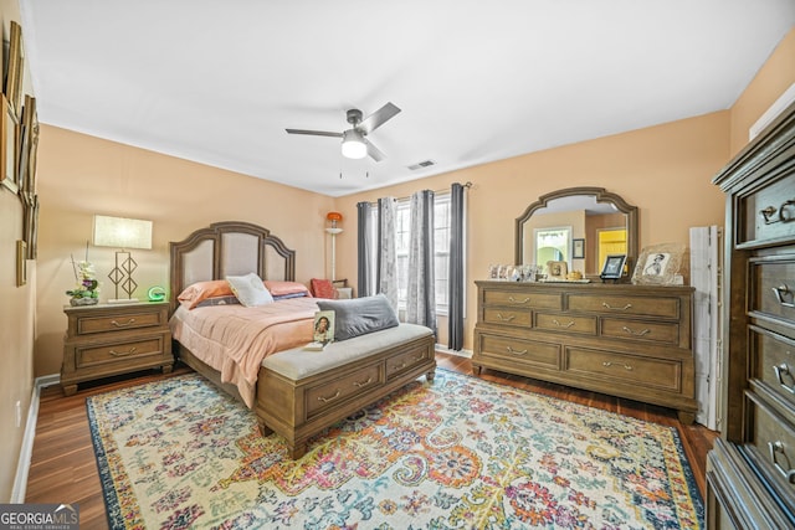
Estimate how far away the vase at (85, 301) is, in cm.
282.9
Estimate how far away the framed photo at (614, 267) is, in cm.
280.8
